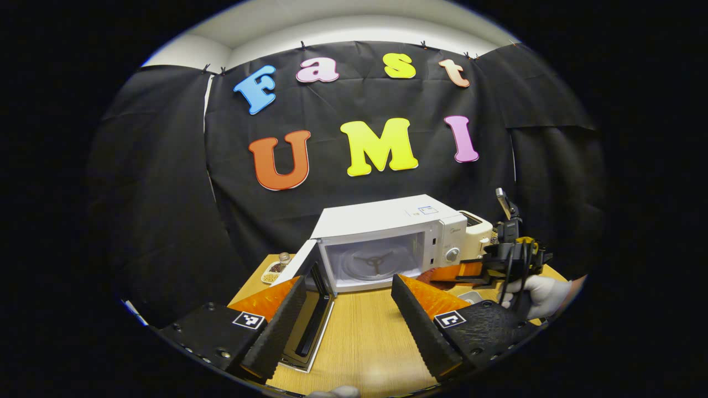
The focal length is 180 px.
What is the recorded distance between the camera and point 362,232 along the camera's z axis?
0.39 m

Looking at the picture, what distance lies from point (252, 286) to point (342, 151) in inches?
29.29

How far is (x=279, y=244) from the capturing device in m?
0.79

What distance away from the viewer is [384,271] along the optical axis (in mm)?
502

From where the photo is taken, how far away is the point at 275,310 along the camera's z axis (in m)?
0.08

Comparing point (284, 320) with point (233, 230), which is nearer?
point (284, 320)

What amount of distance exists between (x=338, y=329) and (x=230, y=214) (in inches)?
30.35

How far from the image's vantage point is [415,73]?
0.69 metres

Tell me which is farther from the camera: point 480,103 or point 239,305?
point 480,103

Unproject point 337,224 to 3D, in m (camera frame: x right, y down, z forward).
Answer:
(-0.037, 0.066, 0.456)

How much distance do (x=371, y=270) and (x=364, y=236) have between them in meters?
0.20

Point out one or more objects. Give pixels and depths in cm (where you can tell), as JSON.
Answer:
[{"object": "wooden table", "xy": [359, 338]}, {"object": "white microwave", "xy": [387, 232], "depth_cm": 39.3}]

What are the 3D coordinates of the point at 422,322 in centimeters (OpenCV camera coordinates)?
(3.9, 7.5, 7.0)

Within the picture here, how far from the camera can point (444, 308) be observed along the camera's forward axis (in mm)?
78

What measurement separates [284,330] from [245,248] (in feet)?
2.96

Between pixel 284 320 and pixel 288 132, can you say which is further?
pixel 288 132

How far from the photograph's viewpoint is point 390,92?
72.2 centimetres

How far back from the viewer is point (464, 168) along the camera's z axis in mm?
775
